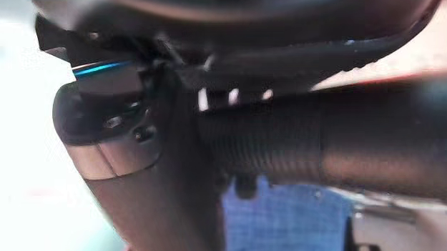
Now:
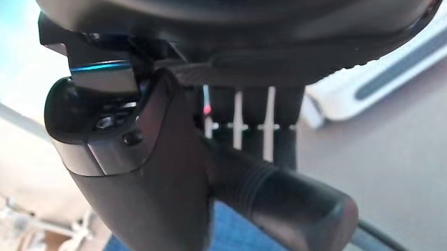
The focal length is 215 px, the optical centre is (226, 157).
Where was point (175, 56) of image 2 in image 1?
on the gripper
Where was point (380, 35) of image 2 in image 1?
on the gripper
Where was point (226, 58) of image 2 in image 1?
on the gripper
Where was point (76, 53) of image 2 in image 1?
on the gripper
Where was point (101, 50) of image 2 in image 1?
on the gripper
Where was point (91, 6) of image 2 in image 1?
on the gripper
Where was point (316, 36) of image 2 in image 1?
on the gripper
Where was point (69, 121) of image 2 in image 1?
on the gripper
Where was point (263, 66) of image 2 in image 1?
on the gripper
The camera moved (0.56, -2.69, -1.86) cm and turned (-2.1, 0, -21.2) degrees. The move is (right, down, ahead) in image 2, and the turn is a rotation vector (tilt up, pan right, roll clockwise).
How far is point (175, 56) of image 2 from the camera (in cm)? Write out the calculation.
Match in image 1: it moves with the camera, so can't triangulate
Depth ≈ 6.5 cm
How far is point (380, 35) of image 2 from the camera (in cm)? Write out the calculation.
Match in image 1: it moves with the camera, so can't triangulate
Depth ≈ 5.4 cm
